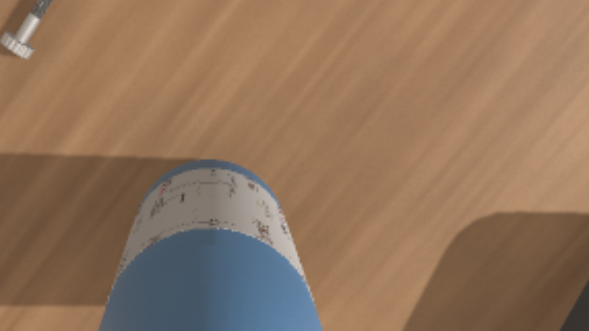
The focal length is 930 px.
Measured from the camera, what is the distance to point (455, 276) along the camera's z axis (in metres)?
0.287

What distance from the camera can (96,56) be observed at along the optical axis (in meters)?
0.266

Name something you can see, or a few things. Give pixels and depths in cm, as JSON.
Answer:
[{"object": "bolt", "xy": [32, 21], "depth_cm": 25.6}]

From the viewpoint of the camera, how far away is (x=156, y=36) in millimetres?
266

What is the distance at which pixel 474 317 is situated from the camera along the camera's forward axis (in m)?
0.290

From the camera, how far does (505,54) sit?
0.277 meters

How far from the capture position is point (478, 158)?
0.923 feet

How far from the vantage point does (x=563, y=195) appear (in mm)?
286

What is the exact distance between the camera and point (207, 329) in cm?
15.7
